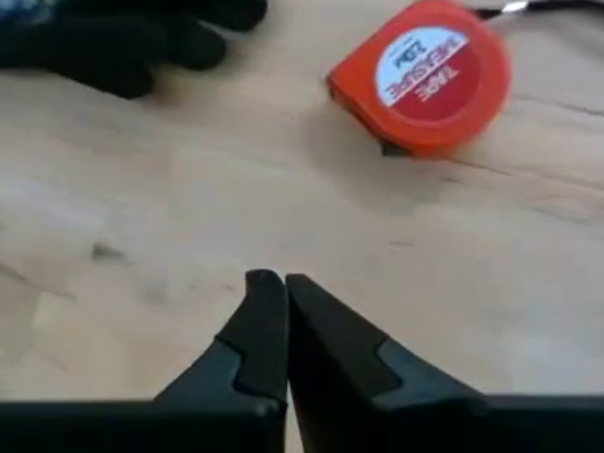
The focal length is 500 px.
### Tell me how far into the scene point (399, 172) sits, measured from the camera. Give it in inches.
It's 8.8in away.

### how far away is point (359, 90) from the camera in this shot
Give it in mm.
Looks like 207mm.

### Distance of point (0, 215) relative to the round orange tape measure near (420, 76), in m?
About 0.215m apart.

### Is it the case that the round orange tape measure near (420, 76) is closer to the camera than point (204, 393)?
nope

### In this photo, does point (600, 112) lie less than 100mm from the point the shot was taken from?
nope

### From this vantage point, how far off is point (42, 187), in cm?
Depth: 24.5cm.

